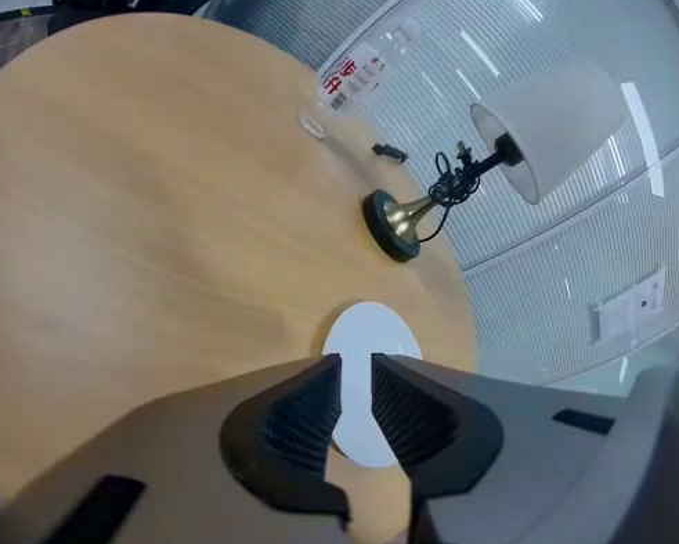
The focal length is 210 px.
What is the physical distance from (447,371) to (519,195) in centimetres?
93.9

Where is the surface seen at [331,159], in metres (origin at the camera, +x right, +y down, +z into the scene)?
(-0.016, -0.185, 0.316)

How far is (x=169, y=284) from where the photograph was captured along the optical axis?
0.368 ft

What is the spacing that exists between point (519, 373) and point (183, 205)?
1729 mm

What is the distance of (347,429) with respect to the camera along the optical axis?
0.149 meters

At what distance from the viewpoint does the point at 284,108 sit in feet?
0.928

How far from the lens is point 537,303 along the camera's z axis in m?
0.793

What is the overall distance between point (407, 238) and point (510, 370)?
142.1cm

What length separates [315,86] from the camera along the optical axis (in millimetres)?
446

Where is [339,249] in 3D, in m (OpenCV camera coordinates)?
(0.000, -0.026, 0.240)

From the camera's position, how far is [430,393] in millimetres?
63

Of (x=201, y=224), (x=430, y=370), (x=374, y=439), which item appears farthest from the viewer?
(x=374, y=439)

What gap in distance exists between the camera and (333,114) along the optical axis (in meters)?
0.279

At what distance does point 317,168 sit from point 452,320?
1.288 feet

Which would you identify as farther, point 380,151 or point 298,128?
point 380,151

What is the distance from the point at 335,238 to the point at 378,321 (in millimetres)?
107

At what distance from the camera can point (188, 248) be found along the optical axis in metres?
0.128

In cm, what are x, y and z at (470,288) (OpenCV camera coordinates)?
(64.7, 9.2, 92.3)

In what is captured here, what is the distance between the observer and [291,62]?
0.416 m

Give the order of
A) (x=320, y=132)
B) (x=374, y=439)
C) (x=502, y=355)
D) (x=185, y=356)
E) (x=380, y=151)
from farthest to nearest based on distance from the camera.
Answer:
1. (x=502, y=355)
2. (x=380, y=151)
3. (x=320, y=132)
4. (x=374, y=439)
5. (x=185, y=356)

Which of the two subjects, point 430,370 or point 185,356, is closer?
point 430,370

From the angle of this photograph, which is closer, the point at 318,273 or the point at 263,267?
the point at 263,267

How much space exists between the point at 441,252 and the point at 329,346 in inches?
19.30
